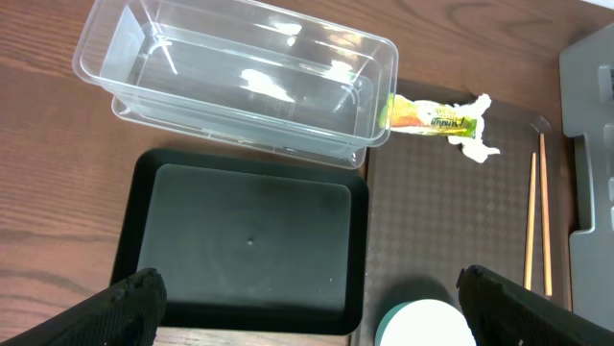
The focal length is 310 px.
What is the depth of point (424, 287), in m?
0.402
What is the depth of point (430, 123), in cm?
43.8
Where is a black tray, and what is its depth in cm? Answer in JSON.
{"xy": [246, 229], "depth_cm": 38.3}
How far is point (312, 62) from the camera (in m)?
0.425
